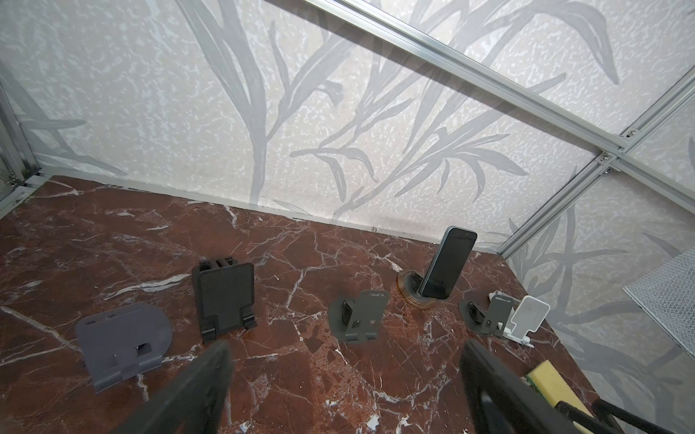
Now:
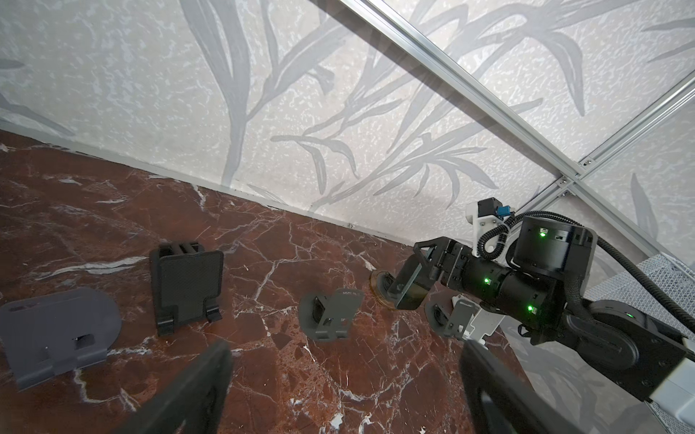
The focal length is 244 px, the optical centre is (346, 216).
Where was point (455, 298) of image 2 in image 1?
[492, 295]
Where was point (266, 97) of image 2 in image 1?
[281, 117]
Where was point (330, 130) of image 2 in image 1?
[344, 139]
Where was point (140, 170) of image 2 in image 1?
[180, 198]
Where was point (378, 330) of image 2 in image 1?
[410, 331]
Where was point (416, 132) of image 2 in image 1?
[430, 129]
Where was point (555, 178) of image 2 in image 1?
[594, 155]
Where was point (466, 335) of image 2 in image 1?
[507, 333]
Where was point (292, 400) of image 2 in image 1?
[328, 402]
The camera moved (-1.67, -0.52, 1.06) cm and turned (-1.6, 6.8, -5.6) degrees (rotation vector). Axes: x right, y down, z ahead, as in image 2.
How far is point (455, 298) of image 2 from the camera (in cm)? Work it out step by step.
Match in image 1: (492, 295)
Lens distortion: small
Without the rotation = (492, 295) rotated by (1.6, -6.8, 5.6) degrees = (447, 295)
Shift in x = 447 - 455 = -8 px, too small to triangulate
Depth by eye ≈ 66.0 cm
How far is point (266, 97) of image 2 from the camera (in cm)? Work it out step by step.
Match in image 1: (281, 117)
Lens distortion: small, but non-square pixels can throw off triangulation
Depth by eye ≈ 43.3 cm
